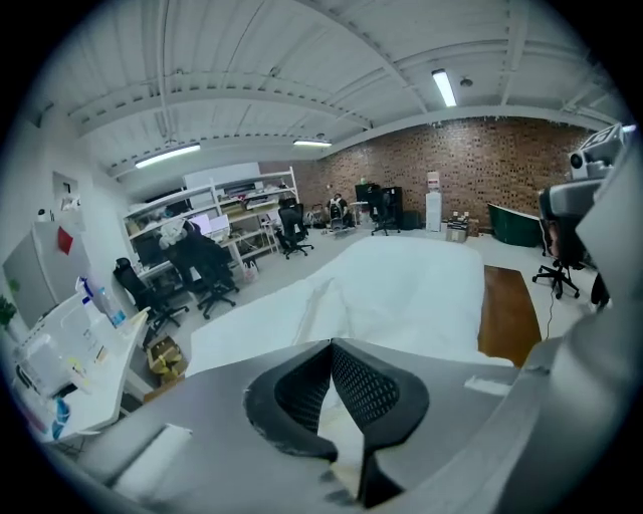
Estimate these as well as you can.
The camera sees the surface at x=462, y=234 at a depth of 210.8cm.
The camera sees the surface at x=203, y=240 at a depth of 143.8cm.
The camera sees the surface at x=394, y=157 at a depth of 314.0cm.
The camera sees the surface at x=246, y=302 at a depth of 177.6cm.
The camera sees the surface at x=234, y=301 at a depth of 174.8cm.
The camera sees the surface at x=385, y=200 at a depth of 293.2cm.
